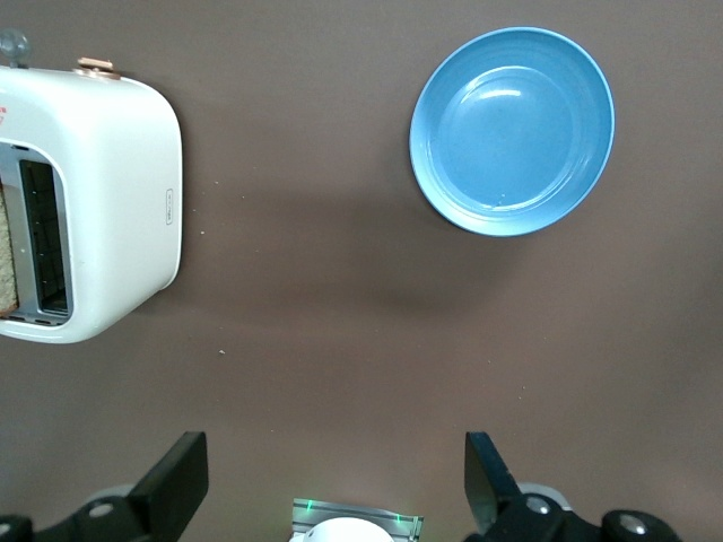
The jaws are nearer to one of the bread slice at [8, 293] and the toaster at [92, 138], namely the toaster.
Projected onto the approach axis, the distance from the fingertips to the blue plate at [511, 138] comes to three hundred two millimetres.
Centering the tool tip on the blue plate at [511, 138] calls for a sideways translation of one hundred sixty millimetres to the right.
